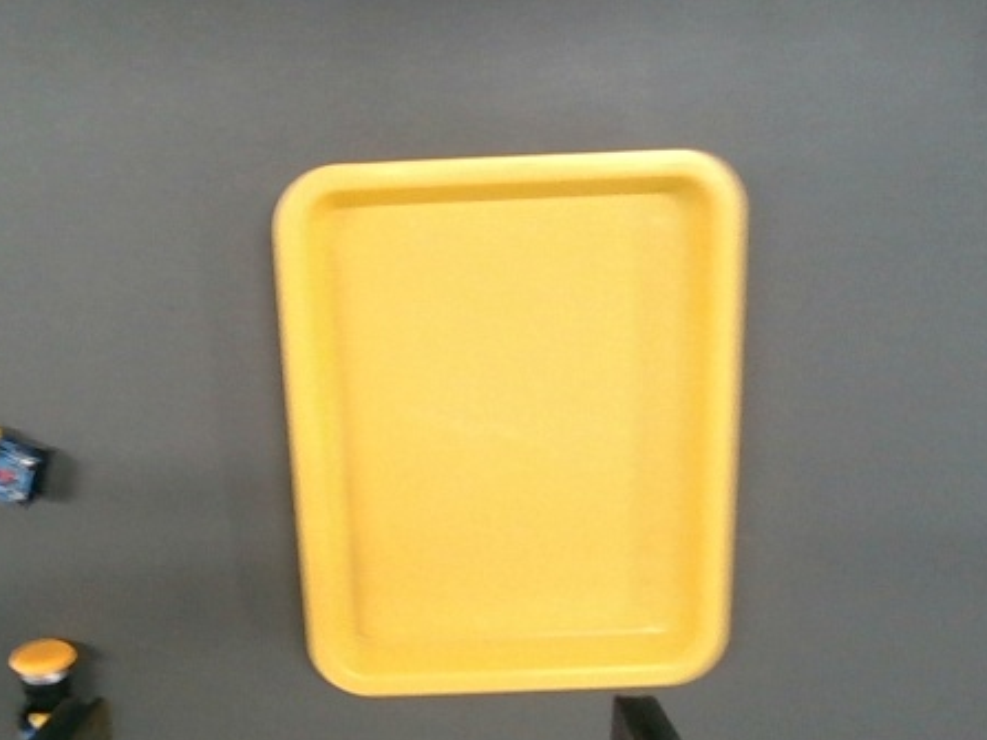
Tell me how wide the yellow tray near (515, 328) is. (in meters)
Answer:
0.267 meters
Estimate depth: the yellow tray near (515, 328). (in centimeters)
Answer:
52.7 centimeters
